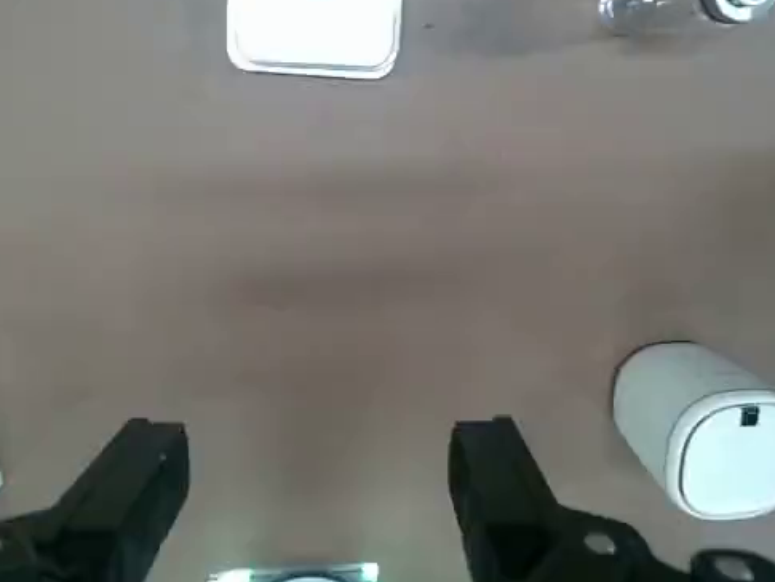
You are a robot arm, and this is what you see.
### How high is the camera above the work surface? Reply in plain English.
The lens's height over the work surface is 59.3 centimeters.

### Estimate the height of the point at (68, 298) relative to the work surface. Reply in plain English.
Relative to the work surface, the height of the point at (68, 298) is 0.0 centimeters.

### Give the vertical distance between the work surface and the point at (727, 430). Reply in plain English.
The point at (727, 430) is 13.8 centimeters above the work surface.

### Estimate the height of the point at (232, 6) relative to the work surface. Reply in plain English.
Relative to the work surface, the height of the point at (232, 6) is 2.1 centimeters.

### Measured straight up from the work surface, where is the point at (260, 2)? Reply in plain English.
The point at (260, 2) is 2.9 centimeters above the work surface.

